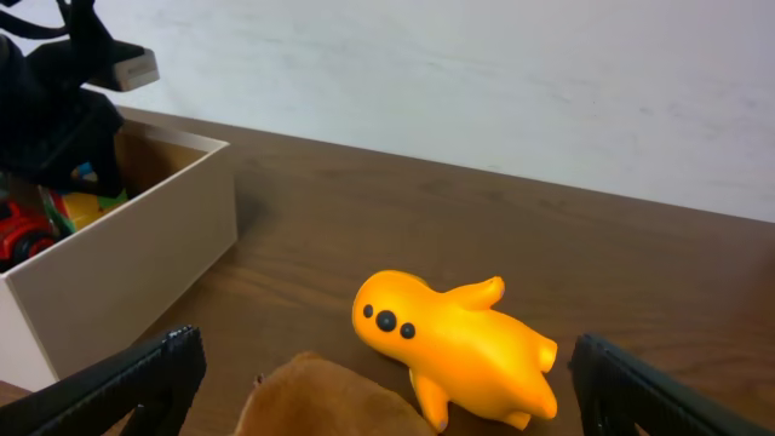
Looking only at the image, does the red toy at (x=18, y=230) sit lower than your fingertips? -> No.
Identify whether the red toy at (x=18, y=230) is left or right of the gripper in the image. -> Left, as far as I can tell.
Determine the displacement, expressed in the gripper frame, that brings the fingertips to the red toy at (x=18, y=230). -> You'd move 28.2 cm to the left, 6.3 cm down and 19.3 cm forward.
